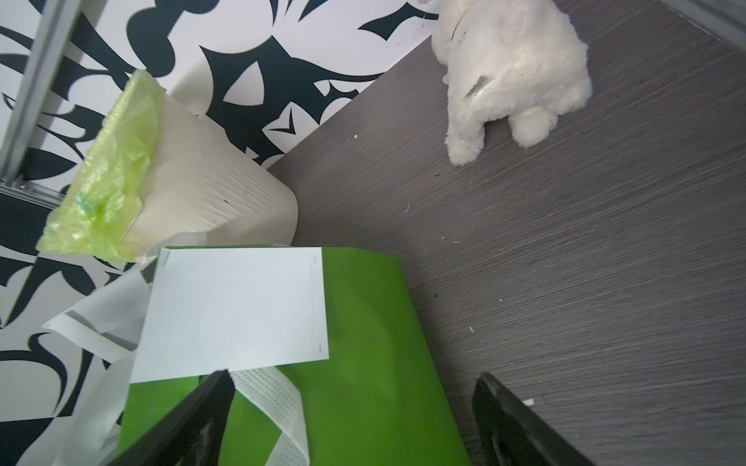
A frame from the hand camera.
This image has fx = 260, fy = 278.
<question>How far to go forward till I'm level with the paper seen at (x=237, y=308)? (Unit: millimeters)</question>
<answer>86 millimeters</answer>
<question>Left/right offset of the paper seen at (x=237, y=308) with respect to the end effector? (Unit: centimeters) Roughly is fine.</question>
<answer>Left 9 centimeters</answer>
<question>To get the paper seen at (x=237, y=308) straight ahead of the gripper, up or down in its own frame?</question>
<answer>Down</answer>
